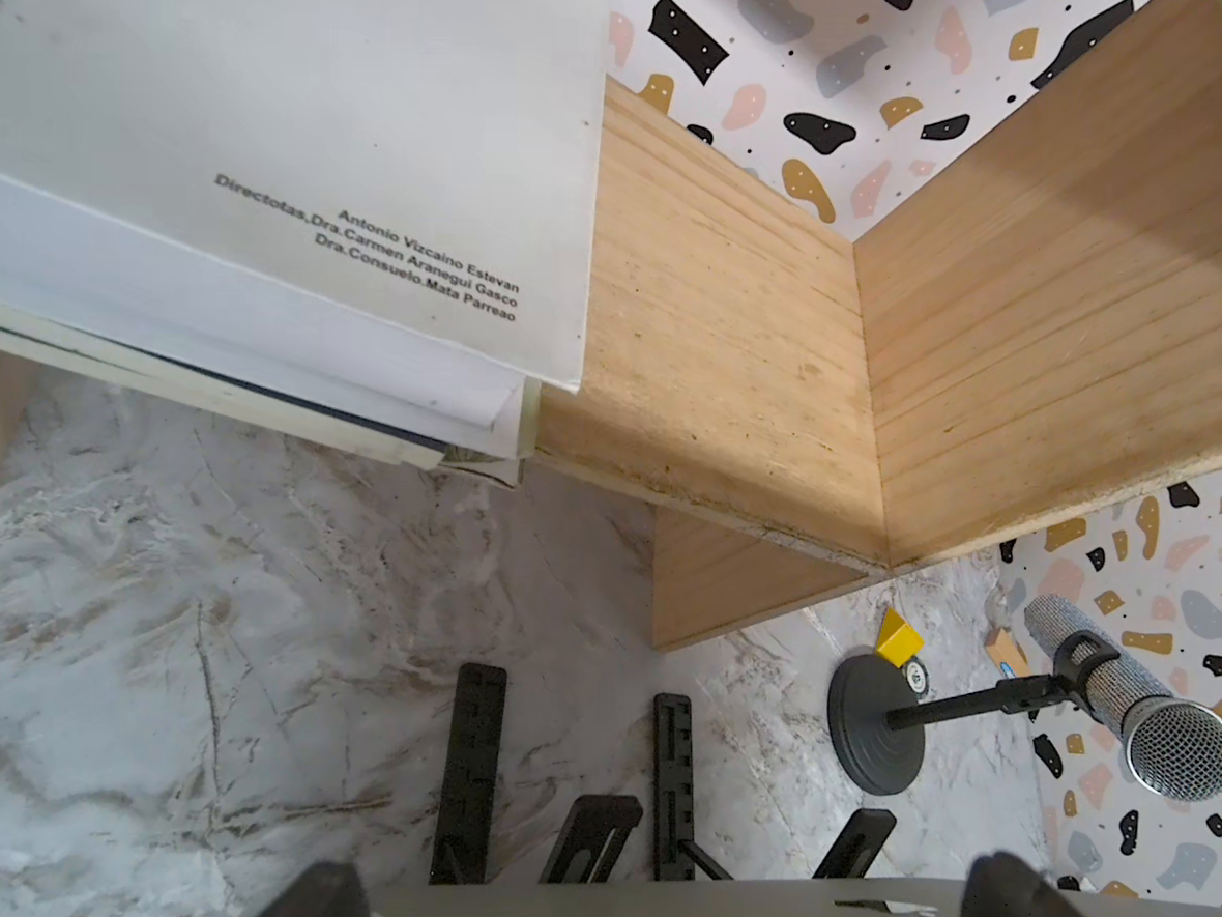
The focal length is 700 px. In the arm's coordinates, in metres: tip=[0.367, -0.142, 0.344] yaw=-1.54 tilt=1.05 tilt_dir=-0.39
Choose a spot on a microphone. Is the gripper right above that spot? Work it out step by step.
Microphone: pixel (1176, 740)
Where the gripper would land: (271, 869)
Error right in the picture ≈ 0.369 m
Error up in the picture ≈ 0.056 m
Picture right, in the arm's axes = (cos(yaw), sin(yaw)) = (cos(-1.54), sin(-1.54)) = (0.031, -1.000)
Picture up, in the arm's axes = (-sin(yaw), cos(yaw)) = (1.000, 0.031)
Move = error right · picture right + error up · picture up = 0.369 · (0.031, -1.000) + 0.056 · (1.000, 0.031) = (0.067, -0.367) m
New position = tip + move = (0.367, -0.142) + (0.067, -0.367) = (0.434, -0.509) m
Length of the move = √(0.067² + (-0.367)²) = 0.373 m
Lined up (within 0.02 m)? 0.373 ≥ 0.02, so no
